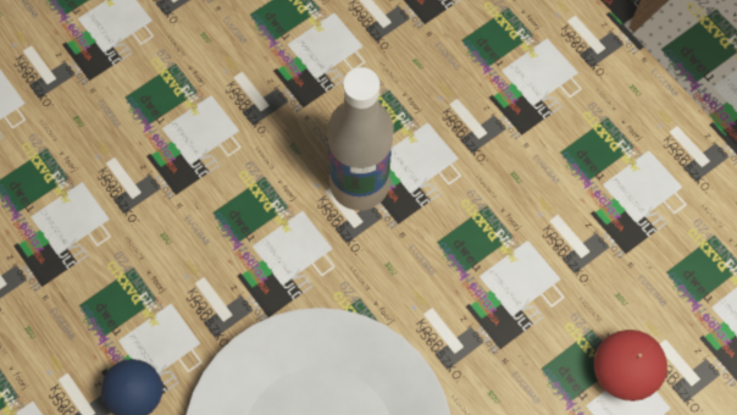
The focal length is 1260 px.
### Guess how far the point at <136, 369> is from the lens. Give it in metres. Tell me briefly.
Maybe 1.15 metres.

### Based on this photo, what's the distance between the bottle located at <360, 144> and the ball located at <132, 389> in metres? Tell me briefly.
Roughly 0.31 metres in a straight line.

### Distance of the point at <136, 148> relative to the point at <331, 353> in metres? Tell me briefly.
About 0.30 metres, straight-line.

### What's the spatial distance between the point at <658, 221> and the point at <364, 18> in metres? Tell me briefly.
My estimate is 0.37 metres.

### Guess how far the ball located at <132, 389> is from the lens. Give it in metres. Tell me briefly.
Around 1.14 metres.

